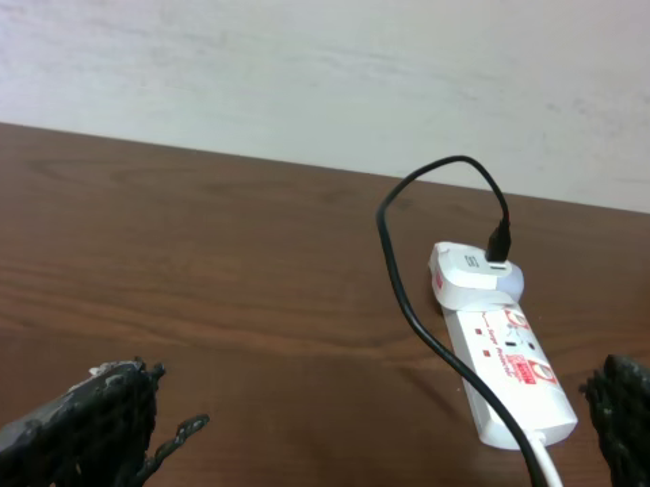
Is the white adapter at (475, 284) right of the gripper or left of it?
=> Right.
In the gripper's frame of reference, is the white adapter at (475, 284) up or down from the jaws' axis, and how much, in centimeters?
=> 10.2 centimeters down.
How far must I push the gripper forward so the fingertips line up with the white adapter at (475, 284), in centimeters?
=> Approximately 22.6 centimeters.
